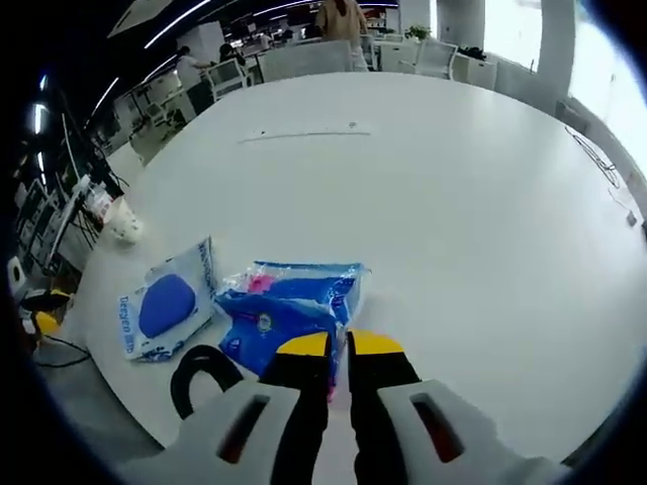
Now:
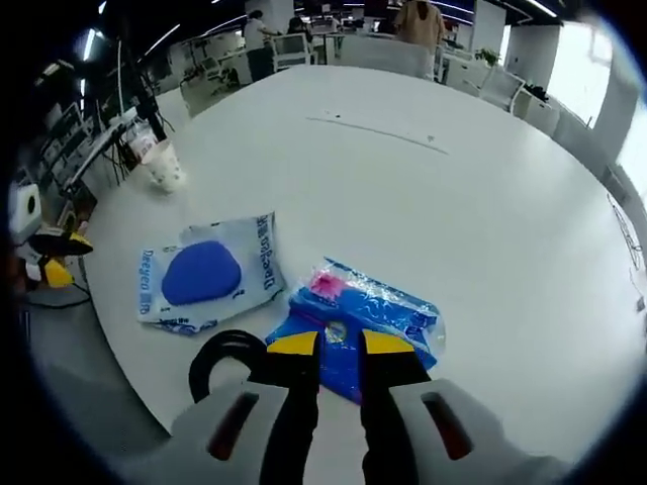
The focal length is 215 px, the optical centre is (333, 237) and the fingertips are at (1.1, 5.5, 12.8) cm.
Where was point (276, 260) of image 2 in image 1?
[214, 276]
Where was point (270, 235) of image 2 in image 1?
[208, 256]
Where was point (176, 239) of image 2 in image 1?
[143, 282]
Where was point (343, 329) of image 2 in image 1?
[268, 318]
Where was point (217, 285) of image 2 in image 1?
[179, 310]
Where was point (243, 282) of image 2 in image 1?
[197, 302]
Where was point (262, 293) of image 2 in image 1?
[210, 307]
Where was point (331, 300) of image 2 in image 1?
[259, 296]
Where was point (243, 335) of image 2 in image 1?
[204, 349]
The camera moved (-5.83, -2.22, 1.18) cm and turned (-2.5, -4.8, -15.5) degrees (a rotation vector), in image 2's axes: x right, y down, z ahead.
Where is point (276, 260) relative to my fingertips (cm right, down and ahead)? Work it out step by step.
Match in image 1: (214, 276)
Lens distortion: too large to triangulate
Depth by eye ≈ 19.0 cm
Right of the camera ≈ -5.2 cm
Down from the camera ≈ 2.2 cm
Offset = (right, down, depth) - fingertips = (-5.2, 2.2, 19.0) - (1.1, 5.5, 12.8) = (-6.3, -3.3, 6.2) cm
Between the fingers? no
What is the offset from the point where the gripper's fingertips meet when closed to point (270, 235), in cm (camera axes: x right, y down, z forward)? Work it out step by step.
Match in image 1: (208, 256)
Lens distortion: too large to triangulate
Depth by eye ≈ 21.5 cm
Right of the camera ≈ -6.5 cm
Down from the camera ≈ -0.1 cm
Offset = (right, down, depth) - fingertips = (-6.5, -0.1, 21.5) - (1.1, 5.5, 12.8) = (-7.6, -5.6, 8.7) cm
Between the fingers? no
